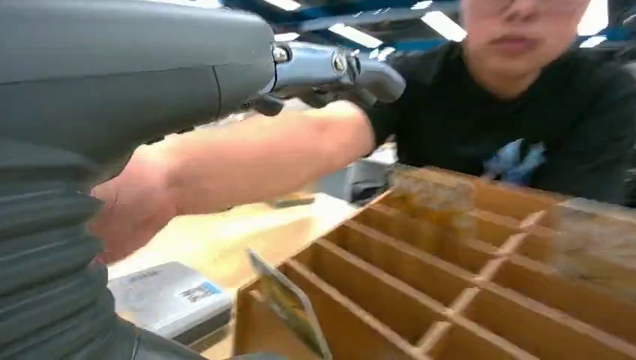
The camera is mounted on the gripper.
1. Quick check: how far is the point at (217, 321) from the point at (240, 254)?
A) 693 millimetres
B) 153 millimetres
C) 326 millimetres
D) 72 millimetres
B
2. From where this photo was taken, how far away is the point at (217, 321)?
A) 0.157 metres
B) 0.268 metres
B
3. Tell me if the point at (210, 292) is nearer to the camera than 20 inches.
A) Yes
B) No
A
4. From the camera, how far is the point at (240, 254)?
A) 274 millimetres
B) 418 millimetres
B
